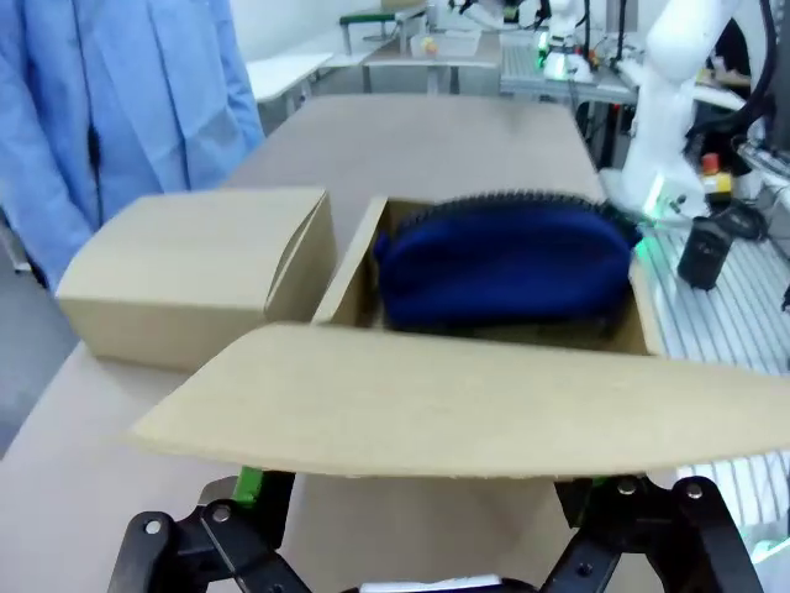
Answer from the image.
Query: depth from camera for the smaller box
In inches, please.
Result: 13.2in.
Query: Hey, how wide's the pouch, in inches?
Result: 4.2in.
